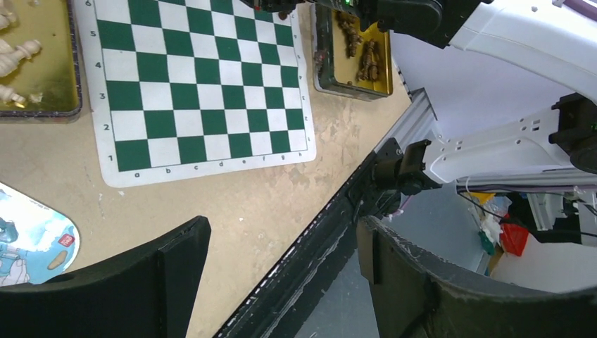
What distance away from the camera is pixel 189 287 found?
120 millimetres

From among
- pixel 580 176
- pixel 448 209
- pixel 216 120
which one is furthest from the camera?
pixel 448 209

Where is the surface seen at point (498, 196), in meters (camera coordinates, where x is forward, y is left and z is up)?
(0.906, -0.589, -0.073)

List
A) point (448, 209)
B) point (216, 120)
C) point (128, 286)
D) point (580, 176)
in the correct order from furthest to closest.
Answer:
point (448, 209) → point (580, 176) → point (216, 120) → point (128, 286)

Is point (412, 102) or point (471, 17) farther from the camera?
point (412, 102)

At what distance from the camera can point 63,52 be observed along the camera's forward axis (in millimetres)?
333

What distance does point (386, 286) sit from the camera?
0.109 meters

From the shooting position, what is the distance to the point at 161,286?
9.6cm

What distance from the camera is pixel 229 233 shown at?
448 millimetres

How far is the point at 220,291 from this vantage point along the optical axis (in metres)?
0.435

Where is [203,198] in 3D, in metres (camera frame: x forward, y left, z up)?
(0.426, 0.141, -0.037)

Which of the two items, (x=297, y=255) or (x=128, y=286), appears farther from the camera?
(x=297, y=255)

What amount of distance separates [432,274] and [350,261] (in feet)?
1.748

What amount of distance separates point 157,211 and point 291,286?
0.813 ft

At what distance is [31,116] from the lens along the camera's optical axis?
30.2 cm

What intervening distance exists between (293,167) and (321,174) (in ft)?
0.208

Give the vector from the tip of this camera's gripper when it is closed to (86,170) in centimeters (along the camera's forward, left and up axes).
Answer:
(19.7, 24.2, 2.7)

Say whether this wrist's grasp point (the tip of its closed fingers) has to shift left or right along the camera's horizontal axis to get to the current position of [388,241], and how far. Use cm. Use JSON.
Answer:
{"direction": "right", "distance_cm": 3.8}

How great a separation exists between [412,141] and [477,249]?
0.445 m

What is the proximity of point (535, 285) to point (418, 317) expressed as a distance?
9.433 ft

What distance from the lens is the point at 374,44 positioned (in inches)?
25.67

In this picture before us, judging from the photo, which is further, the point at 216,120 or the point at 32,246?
the point at 216,120

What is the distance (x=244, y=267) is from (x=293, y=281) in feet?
0.316

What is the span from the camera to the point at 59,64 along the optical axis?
0.330 meters

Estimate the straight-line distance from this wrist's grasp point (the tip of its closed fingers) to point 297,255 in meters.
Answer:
0.387

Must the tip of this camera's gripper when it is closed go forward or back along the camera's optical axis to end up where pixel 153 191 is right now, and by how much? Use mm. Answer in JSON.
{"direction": "forward", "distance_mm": 238}

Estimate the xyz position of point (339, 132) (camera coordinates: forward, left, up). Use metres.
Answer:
(0.598, -0.072, 0.079)
